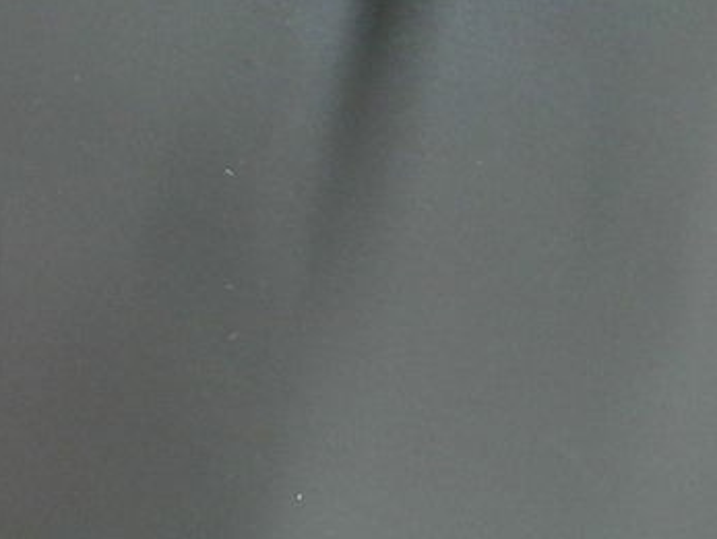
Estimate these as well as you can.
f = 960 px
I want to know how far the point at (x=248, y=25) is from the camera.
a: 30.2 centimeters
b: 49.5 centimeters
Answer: a
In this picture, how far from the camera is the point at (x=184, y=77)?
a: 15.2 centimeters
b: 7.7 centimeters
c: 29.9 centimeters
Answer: c
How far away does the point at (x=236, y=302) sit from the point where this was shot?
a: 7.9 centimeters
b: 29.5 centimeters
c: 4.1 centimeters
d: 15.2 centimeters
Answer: b
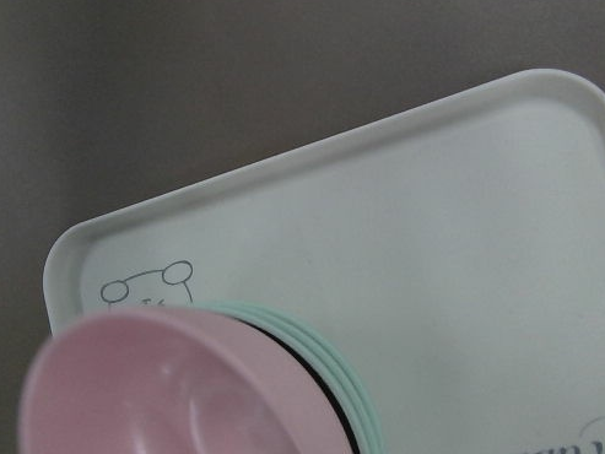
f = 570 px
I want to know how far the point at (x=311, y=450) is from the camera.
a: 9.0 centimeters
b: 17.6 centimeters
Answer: b
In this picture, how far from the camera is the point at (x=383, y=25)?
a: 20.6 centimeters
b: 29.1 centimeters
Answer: b
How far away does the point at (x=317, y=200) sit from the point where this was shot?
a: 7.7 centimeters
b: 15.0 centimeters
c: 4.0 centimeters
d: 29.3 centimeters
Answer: d
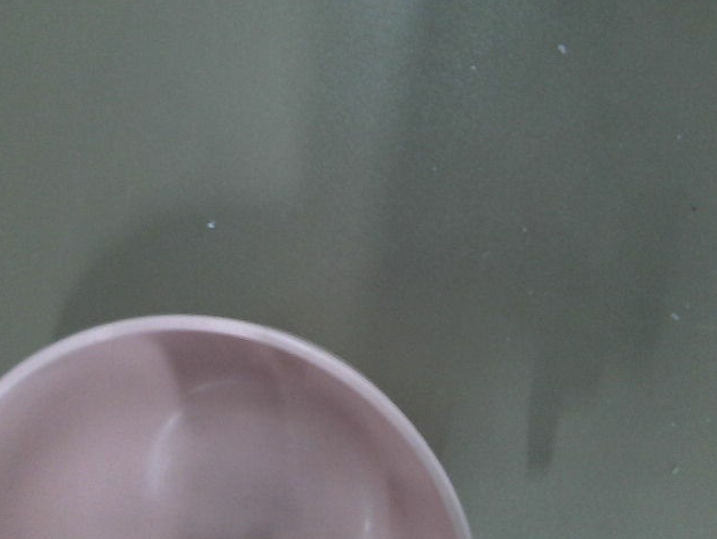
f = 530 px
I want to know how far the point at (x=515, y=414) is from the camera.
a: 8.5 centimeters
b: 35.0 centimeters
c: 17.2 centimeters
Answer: c
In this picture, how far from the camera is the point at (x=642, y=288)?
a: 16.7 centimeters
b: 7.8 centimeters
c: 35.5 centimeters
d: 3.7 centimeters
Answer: a
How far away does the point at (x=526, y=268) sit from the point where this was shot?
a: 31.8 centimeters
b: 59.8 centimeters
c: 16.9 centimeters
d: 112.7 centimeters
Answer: c
